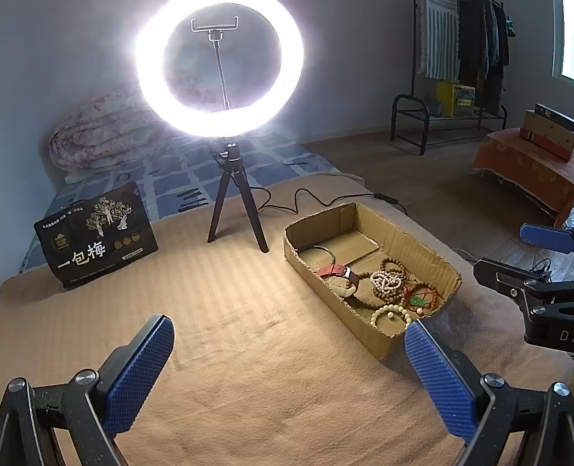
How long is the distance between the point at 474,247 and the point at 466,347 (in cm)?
83.6

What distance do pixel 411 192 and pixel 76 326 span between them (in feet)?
4.739

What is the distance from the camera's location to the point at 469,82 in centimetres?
184.0

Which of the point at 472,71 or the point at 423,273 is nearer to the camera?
the point at 423,273

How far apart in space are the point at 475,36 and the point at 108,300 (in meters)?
2.562

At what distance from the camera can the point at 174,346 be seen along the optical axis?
362 millimetres

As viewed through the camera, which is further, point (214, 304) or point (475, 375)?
point (214, 304)

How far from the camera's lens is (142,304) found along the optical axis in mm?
427

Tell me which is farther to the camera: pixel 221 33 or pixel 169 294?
pixel 169 294

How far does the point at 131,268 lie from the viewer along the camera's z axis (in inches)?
19.77

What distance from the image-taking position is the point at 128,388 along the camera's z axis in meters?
0.071

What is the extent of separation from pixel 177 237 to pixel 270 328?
312 mm

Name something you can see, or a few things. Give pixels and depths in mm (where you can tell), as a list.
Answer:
- small tripod [250,207]: 515 mm
- black printed bag [98,235]: 460 mm
- shallow cardboard box [377,339]: 312 mm
- pale bead bracelet [391,311]
- red-strapped watch [334,271]: 391 mm
- green pendant [418,300]: 393 mm

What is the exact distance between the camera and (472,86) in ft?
5.943

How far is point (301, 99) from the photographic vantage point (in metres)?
1.776

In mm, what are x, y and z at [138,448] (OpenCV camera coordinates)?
(-181, 261, 233)

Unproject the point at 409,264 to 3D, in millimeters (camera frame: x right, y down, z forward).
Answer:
(209, 52, 450)

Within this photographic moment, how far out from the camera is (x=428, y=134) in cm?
207.7
